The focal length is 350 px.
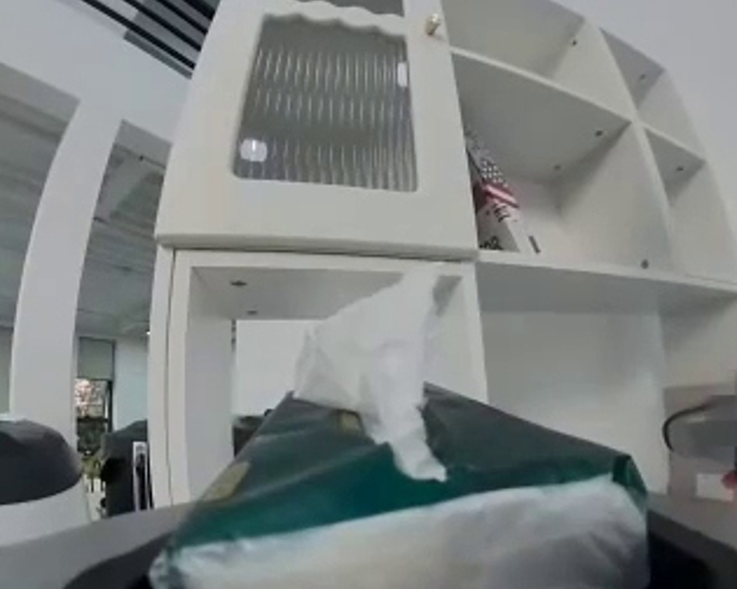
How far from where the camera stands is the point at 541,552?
6.0cm

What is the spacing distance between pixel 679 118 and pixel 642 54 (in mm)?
184

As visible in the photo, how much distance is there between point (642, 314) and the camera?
0.675 m

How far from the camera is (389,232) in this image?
1.067ft

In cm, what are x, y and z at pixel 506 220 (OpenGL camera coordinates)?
(19.1, 10.7, -46.9)

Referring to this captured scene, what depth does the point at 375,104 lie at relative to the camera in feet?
1.220

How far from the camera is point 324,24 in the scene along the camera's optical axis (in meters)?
0.393

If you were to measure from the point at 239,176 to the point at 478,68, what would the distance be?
0.385 m

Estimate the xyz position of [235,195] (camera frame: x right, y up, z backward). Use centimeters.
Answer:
(-11.7, 8.8, -30.3)

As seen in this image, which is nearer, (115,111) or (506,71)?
(506,71)

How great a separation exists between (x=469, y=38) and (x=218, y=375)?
32.91 inches

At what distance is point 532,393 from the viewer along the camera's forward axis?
96.4cm

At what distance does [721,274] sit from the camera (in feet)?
1.794

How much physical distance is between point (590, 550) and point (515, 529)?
0.020m

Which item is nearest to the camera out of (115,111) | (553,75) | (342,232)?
(342,232)

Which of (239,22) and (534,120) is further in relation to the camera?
(534,120)

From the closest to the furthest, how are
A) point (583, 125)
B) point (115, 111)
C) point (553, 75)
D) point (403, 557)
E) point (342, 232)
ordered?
point (403, 557), point (342, 232), point (583, 125), point (553, 75), point (115, 111)

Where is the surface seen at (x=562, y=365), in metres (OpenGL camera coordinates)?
(0.557, -0.201, -0.906)

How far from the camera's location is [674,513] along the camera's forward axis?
63 mm

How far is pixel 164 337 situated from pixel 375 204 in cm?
21.7

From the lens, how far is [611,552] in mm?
58

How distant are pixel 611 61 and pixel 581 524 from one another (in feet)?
2.870
